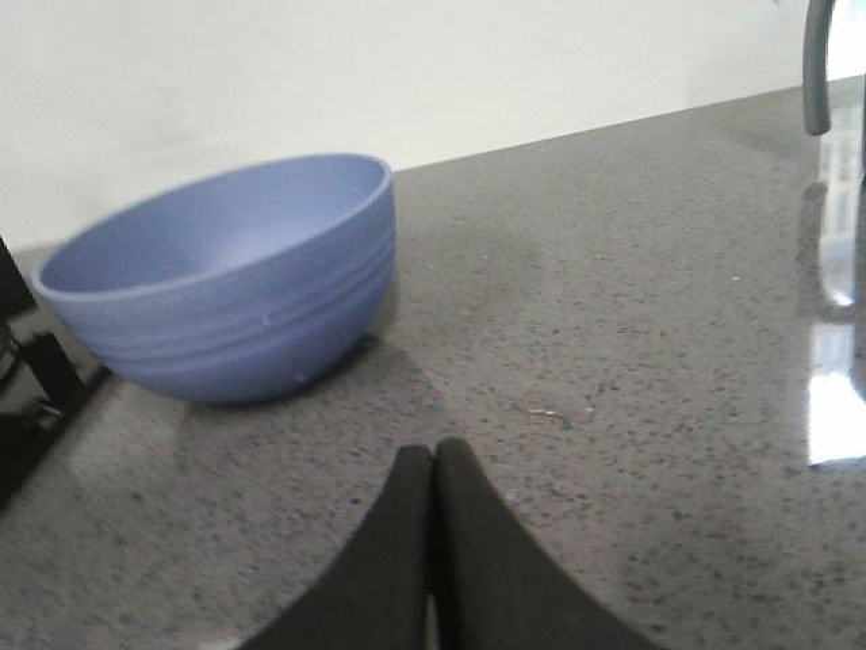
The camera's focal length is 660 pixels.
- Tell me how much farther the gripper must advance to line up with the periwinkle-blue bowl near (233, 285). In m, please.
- Estimated 0.11 m.
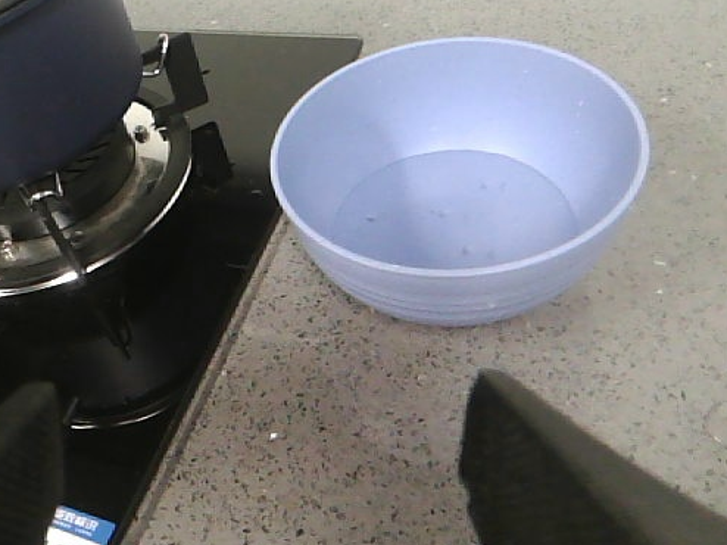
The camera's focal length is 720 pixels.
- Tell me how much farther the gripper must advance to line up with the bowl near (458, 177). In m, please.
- Estimated 0.25 m.
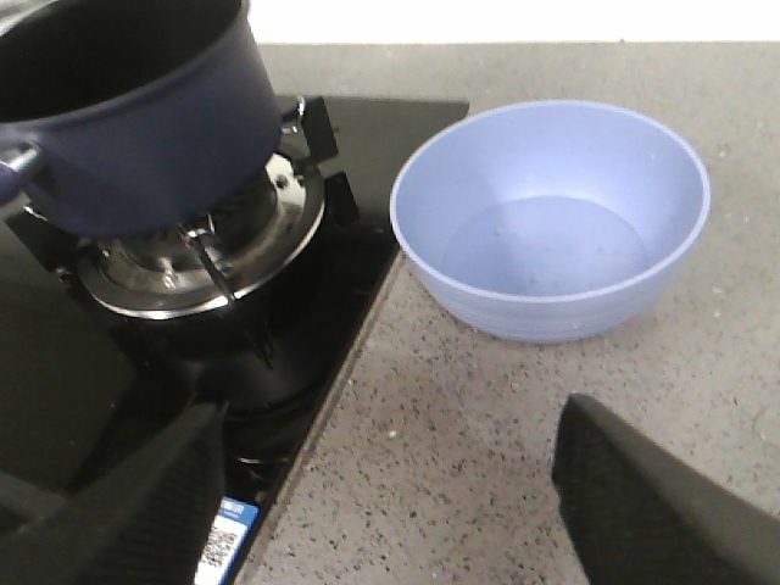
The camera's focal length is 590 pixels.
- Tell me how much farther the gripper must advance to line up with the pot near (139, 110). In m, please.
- Estimated 0.20 m.
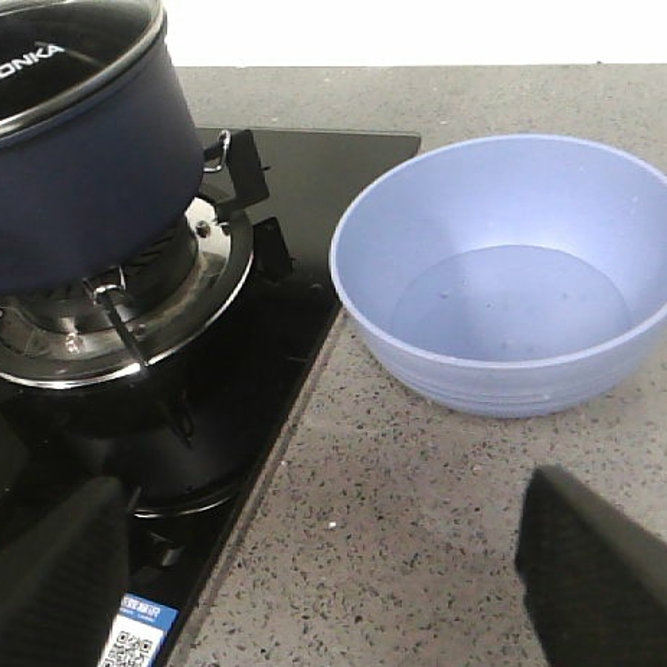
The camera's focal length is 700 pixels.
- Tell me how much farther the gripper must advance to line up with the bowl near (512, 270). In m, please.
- Estimated 0.25 m.
